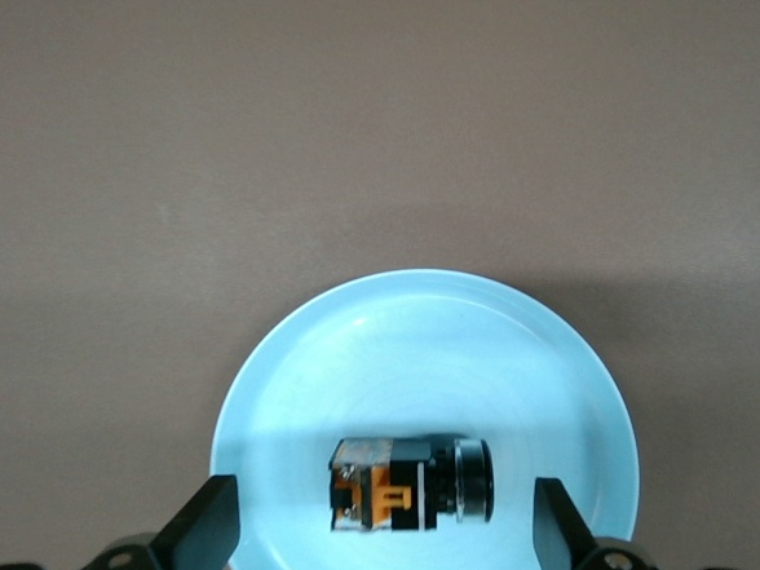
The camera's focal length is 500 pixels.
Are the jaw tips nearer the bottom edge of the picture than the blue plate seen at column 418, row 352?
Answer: yes
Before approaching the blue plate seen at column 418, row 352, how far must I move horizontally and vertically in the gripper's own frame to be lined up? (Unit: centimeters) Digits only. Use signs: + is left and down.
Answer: [-1.0, -4.0]
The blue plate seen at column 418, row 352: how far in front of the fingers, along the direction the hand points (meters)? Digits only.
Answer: 0.067
